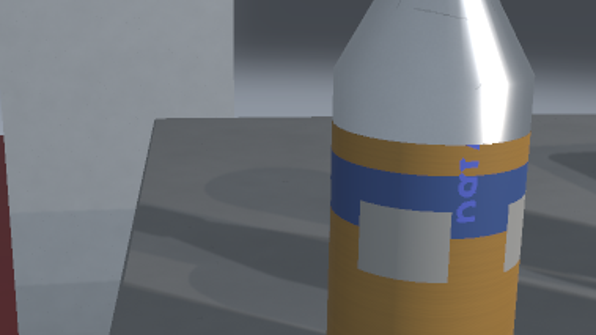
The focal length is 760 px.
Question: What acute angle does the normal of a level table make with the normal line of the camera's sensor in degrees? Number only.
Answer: 75

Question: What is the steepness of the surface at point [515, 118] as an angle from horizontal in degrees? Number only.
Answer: 90

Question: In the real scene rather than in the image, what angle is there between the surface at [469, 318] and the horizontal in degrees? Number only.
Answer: 90

